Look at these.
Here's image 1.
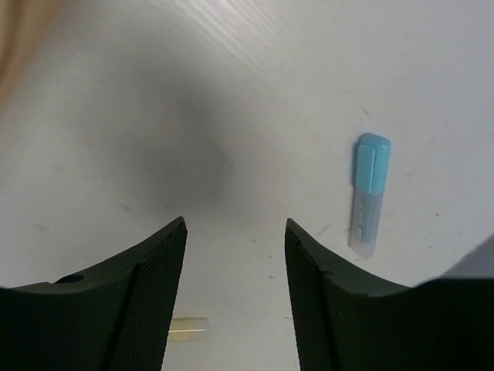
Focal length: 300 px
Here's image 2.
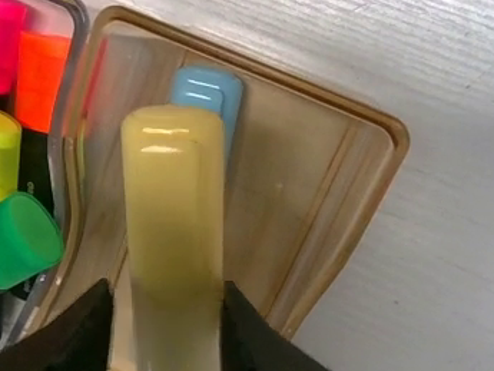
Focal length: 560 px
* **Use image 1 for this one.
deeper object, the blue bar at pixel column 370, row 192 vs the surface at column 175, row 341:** surface at column 175, row 341
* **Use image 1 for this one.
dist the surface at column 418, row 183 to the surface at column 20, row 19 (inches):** 12
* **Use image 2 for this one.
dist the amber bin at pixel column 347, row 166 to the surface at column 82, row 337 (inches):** 5
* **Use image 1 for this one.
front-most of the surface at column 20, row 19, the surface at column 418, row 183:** surface at column 20, row 19
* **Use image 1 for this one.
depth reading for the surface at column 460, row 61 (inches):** 9
